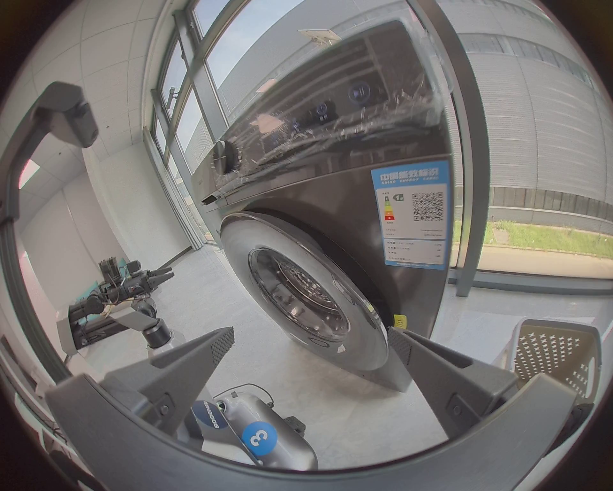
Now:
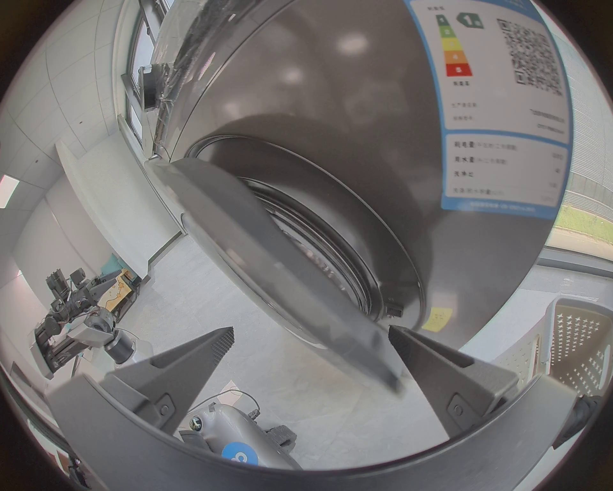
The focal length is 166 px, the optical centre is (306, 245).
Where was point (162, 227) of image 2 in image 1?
[175, 240]
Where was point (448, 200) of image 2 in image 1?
[387, 261]
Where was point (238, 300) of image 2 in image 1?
[247, 317]
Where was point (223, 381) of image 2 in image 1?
[228, 389]
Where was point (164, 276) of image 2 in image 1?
[172, 287]
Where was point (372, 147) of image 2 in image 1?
[356, 239]
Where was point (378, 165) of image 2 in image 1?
[359, 246]
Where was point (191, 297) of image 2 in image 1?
[200, 311]
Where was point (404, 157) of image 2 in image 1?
[368, 245]
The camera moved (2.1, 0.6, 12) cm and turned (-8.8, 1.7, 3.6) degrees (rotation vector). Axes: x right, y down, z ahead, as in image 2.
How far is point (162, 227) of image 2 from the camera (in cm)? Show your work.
Same point in image 1: (175, 240)
Lens distortion: too large to triangulate
Depth by eye: about 259.4 cm
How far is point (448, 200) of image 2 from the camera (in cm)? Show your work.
Same point in image 1: (387, 261)
Lens distortion: too large to triangulate
Depth by eye: about 6.2 cm
